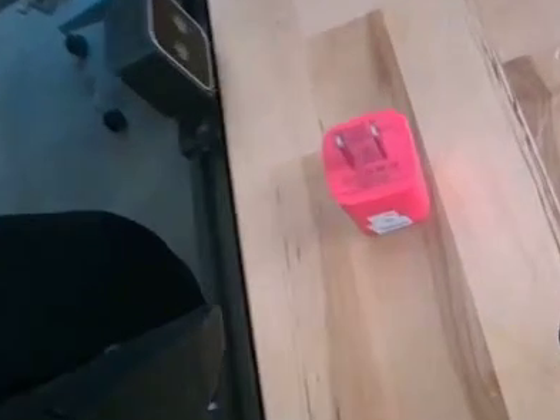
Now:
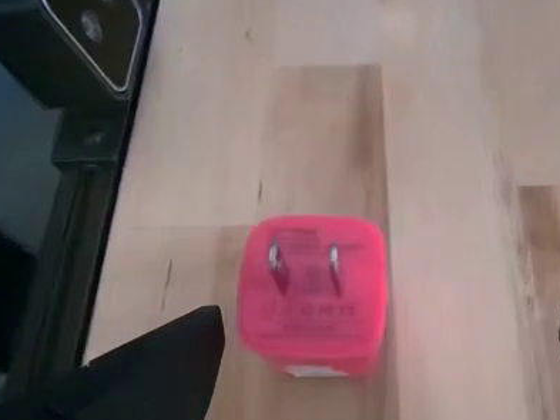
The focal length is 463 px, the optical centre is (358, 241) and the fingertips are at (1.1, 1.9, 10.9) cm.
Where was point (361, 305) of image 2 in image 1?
[401, 159]
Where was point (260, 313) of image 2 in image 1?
[341, 183]
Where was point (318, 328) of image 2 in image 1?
[378, 179]
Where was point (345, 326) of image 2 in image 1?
[394, 174]
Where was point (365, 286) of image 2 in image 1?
[401, 146]
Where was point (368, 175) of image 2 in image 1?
[391, 88]
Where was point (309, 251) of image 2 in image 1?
[361, 138]
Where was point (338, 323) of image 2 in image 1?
[389, 173]
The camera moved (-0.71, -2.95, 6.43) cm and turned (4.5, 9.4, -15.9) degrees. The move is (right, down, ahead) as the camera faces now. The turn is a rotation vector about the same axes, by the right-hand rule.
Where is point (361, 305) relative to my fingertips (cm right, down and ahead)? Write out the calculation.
Same point in image 1: (401, 159)
Lens distortion: small
Without the rotation = (401, 159) rotated by (-4.5, -9.4, 15.9) degrees = (341, 200)
Disparity in y = 200 - 305 = -105 px
Pixels from centre = 200 - 241 = -41 px
Depth = (focal length × move down - pixels from centre × move ahead) / disparity = (463 × (-2.95) - (-41) × 6.43) / (-105) = (-1365.85 - (-263.63)) / (-105) = -1102.22 / (-105) = 10.5 cm
Right of the camera = (x - centre x) × depth / focal length = (361 - 358) × 10.5 / 463 = 0.1 cm
Down from the camera = (y - centre y) × depth / focal length = (305 - 241) × 10.5 / 463 = 1.5 cm
From the fingertips = (right, down, depth) - fingertips = (0.1, 1.5, 10.5) - (1.1, 1.9, 10.9) = (-1.0, -0.4, -0.4) cm
Would closing now pinch that exact spot? yes
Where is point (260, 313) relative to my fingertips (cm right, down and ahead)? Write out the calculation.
Same point in image 1: (341, 183)
Lens distortion: small
Without the rotation = (341, 183) rotated by (-4.5, -9.4, 15.9) degrees = (277, 206)
Disparity in y = 206 - 313 = -107 px
Pixels from centre = 206 - 241 = -35 px
Depth = (focal length × move down - pixels from centre × move ahead) / disparity = (463 × (-2.95) - (-35) × 6.43) / (-107) = (-1365.85 - (-225.05)) / (-107) = -1140.8 / (-107) = 10.7 cm
Right of the camera = (x - centre x) × depth / focal length = (260 - 358) × 10.7 / 463 = -2.3 cm
Down from the camera = (y - centre y) × depth / focal length = (313 - 241) × 10.7 / 463 = 1.7 cm
From the fingertips = (right, down, depth) - fingertips = (-2.3, 1.7, 10.7) - (1.1, 1.9, 10.9) = (-3.4, -0.2, -0.2) cm
Would closing now pinch that exact spot? maybe
